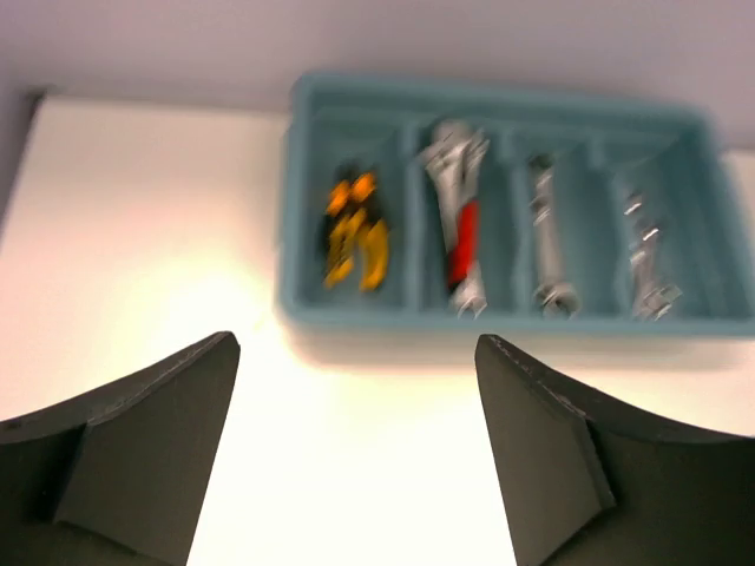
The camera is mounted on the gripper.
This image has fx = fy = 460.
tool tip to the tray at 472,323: 30.4 cm
